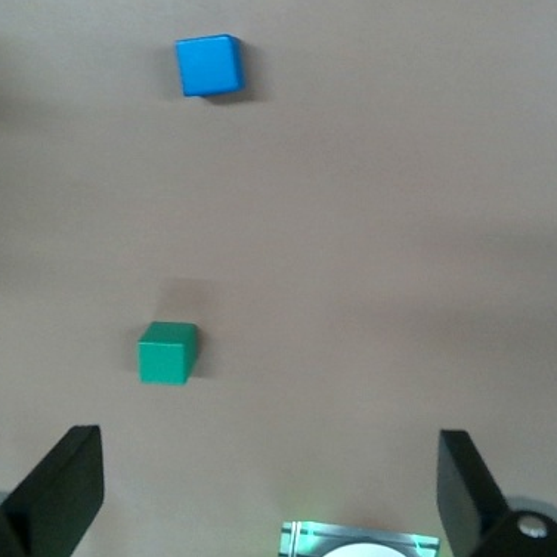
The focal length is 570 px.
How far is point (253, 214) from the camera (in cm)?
59.6
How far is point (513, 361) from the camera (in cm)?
63.7
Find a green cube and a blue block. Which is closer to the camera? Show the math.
Green cube: pixel (167, 347), depth ≈ 59.2 cm
Blue block: pixel (210, 59), depth ≈ 50.5 cm
Compare the depths: 50.5 < 59.2
Closer: blue block
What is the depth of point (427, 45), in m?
0.543
